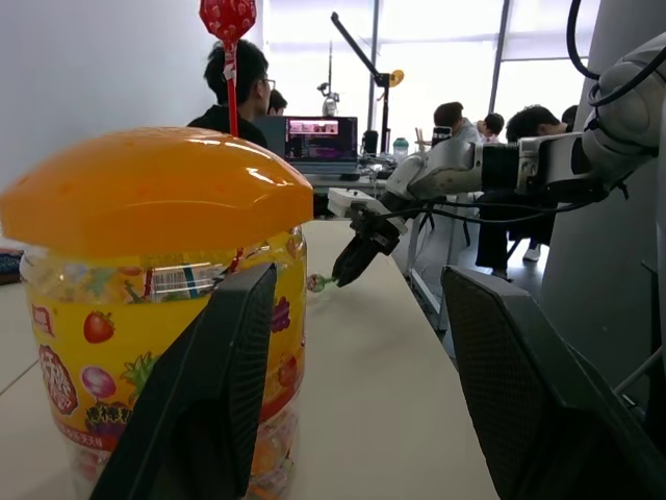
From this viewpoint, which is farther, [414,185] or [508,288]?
[414,185]

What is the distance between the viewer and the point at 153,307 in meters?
0.157

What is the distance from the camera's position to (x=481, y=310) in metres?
0.080

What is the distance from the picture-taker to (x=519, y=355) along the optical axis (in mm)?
65

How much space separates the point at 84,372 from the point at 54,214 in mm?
63

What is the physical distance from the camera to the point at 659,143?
0.333 meters

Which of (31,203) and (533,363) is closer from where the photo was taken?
(533,363)

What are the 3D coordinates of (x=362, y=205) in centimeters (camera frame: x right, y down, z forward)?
(3.8, -5.7, 50.6)

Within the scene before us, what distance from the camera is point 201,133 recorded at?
7.32 inches

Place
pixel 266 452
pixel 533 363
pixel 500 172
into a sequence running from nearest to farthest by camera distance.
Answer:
pixel 533 363
pixel 266 452
pixel 500 172

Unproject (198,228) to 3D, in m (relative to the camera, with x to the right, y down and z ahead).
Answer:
(-0.051, -0.009, 0.157)

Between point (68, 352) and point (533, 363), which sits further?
point (68, 352)

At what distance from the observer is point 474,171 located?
0.445 m

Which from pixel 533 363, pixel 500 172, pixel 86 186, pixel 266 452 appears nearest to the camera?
pixel 533 363

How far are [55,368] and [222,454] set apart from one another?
136 millimetres

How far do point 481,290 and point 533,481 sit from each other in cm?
3.4

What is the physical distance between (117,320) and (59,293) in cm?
2.3

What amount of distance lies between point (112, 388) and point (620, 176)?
440 millimetres

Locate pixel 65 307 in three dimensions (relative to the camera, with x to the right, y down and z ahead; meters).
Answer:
(-0.099, 0.021, 0.151)

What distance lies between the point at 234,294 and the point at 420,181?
1.400ft

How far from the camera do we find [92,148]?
0.160 metres

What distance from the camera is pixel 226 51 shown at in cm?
25.5

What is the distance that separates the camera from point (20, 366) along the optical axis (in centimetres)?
36.1
